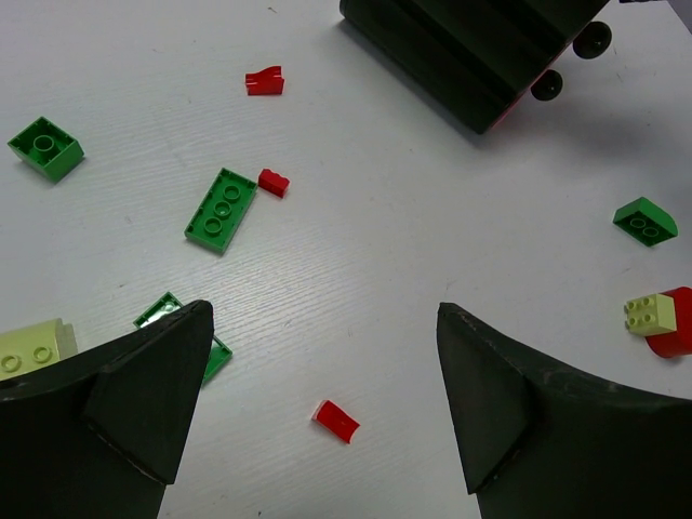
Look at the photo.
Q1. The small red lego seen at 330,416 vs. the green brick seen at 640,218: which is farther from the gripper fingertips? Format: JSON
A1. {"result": "green brick"}

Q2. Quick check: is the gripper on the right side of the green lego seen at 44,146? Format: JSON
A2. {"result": true}

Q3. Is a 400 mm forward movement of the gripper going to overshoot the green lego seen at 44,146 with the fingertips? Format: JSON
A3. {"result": true}

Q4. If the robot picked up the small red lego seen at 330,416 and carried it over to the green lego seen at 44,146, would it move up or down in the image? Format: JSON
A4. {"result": "up"}

